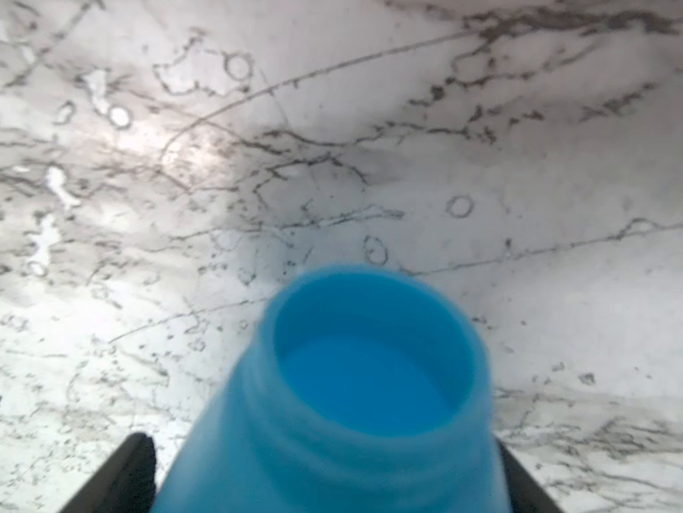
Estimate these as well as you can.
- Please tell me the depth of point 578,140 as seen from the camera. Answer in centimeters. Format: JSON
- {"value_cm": 8.6}
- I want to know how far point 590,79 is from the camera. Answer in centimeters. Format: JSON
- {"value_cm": 7.9}
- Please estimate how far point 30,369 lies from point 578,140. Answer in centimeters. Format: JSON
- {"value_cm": 16.5}
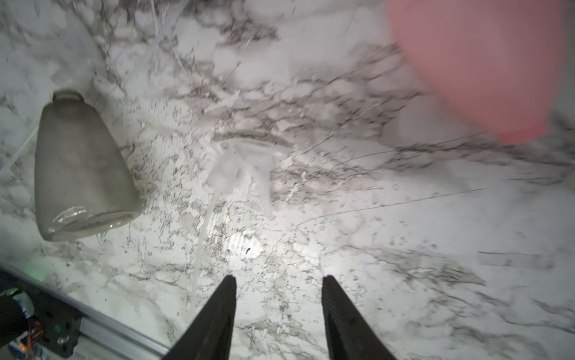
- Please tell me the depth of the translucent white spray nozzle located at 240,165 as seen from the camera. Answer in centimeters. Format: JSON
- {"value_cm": 23.4}
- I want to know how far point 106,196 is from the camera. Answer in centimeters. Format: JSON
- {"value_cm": 20.9}
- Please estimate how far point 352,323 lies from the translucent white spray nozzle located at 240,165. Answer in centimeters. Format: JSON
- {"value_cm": 19.1}
